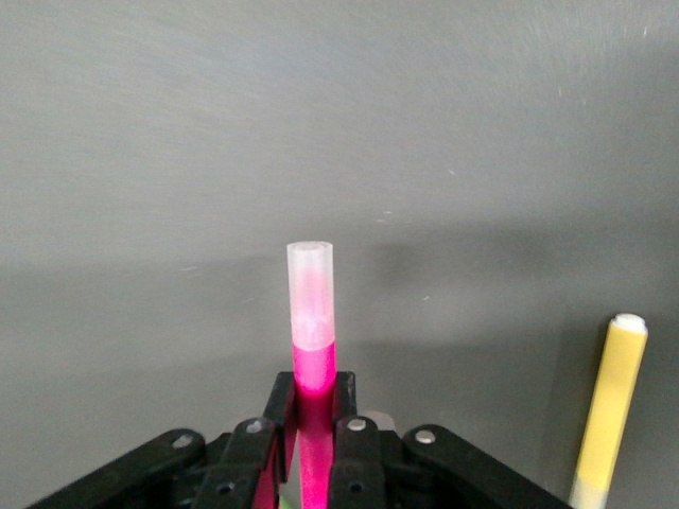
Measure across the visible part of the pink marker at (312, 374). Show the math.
Real size ≈ 1.4 cm
Endpoints: (295, 375), (336, 374)
Apparent size = √((336 - 295)² + (375 - 374)²) = 41 px
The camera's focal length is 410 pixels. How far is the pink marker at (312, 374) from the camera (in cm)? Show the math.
Distance from the camera = focal length × real size / apparent size = 410 × 1.4 / 41 = 14.0 cm
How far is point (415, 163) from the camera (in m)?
0.19
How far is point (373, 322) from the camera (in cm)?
21.1
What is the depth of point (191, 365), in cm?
21.6
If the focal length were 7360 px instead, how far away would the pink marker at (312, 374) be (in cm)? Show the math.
Distance from the camera = focal length × real size / apparent size = 7360 × 1.4 / 41 = 251.3 cm
